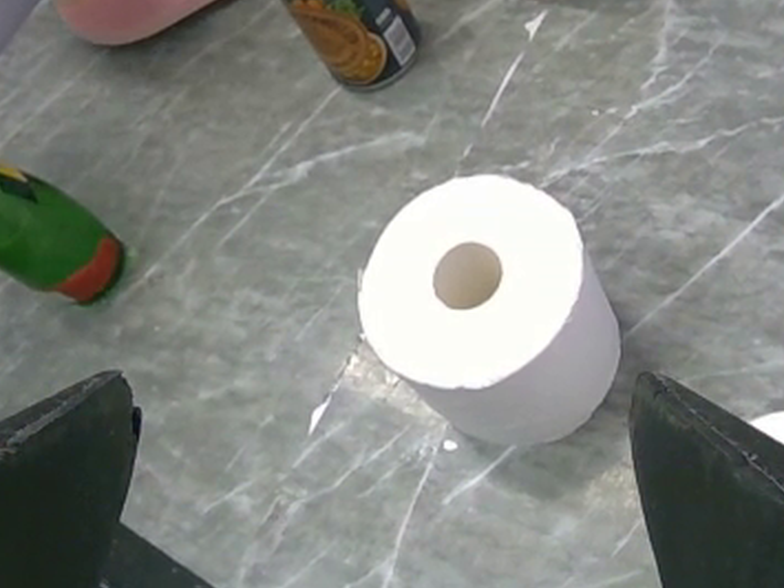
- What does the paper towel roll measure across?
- Close to 0.143 metres.
